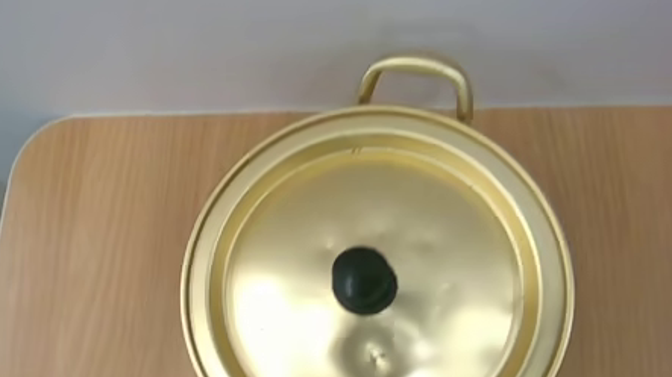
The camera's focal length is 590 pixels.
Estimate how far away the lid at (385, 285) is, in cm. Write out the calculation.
Actual span ≈ 16.9 cm
Endpoints: (185, 323), (565, 252)
Apparent span = sqrt((565 - 185)^2 + (323 - 252)^2) = 387 px
Depth = focal length * actual span / apparent span = 590 * 16.9 / 387 = 25.8 cm
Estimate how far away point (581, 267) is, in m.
0.31
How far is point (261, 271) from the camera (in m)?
0.28
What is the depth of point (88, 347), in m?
0.37
